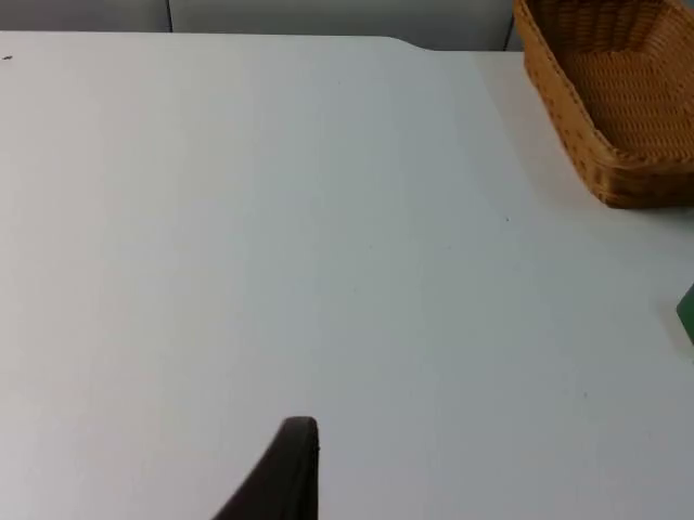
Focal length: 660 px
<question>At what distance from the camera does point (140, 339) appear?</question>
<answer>47.2 cm</answer>
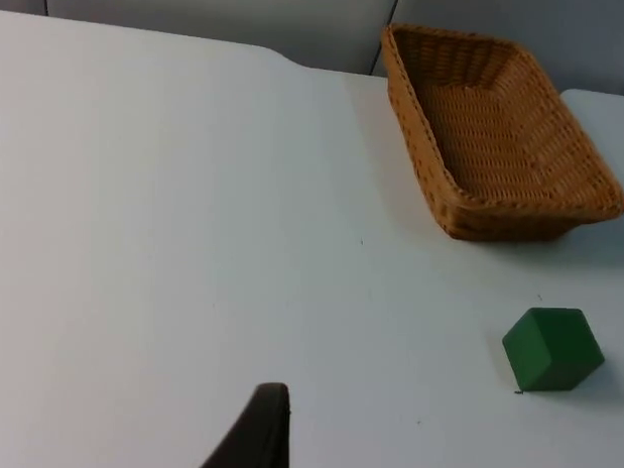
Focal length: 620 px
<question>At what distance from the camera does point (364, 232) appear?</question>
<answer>58.7 cm</answer>
